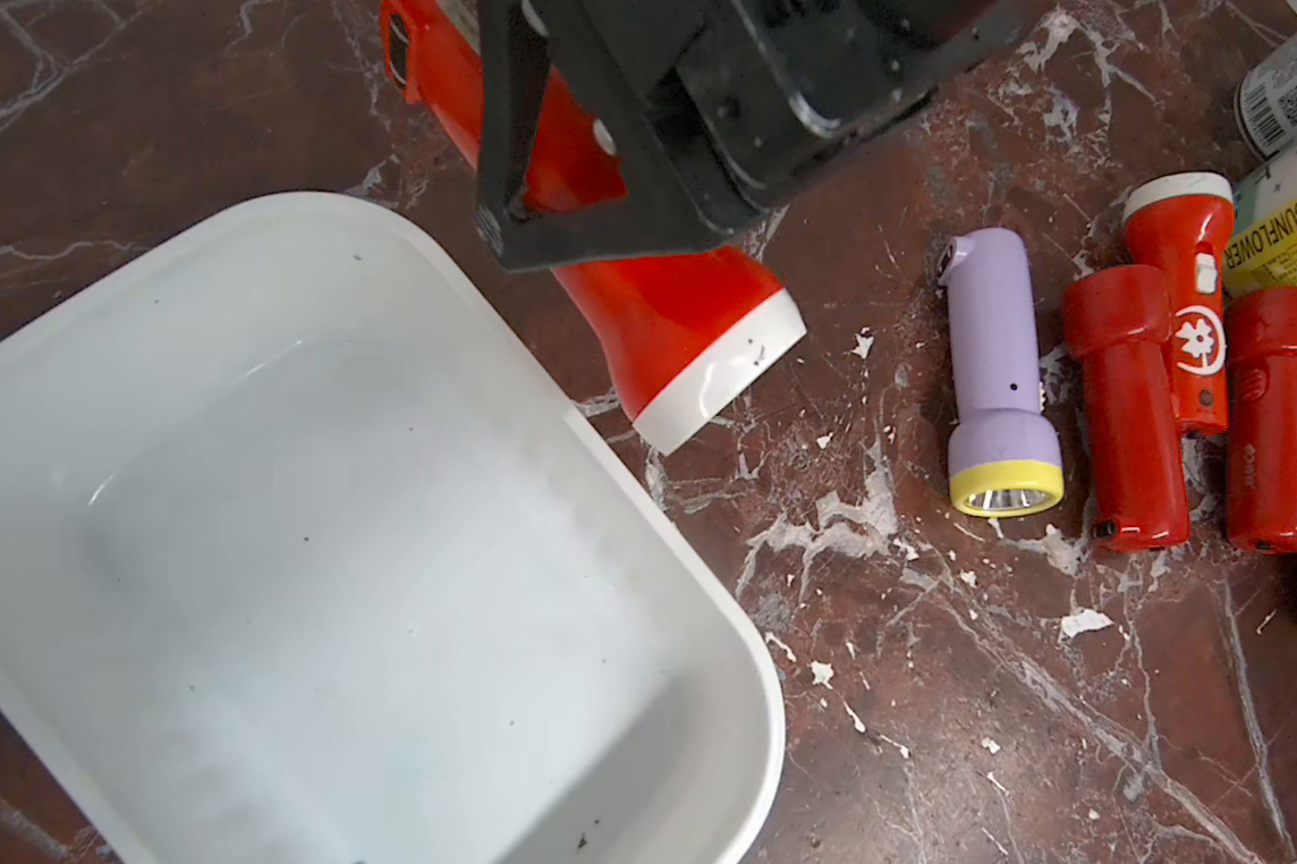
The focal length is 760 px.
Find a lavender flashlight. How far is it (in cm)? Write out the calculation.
Position in the image: (1002, 449)
Opposite edges: (987, 229), (1009, 516)
Size in the image = sqrt((1009 - 987)^2 + (516 - 229)^2) = 288 px
True size: about 12.4 cm
Depth = focal length * true size / size in the image = 760 * 12.4 / 288 = 32.7 cm
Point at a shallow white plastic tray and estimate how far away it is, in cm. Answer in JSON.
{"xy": [285, 553], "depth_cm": 27.6}
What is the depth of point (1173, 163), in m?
0.44
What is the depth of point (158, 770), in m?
0.23
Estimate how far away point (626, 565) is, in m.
0.29
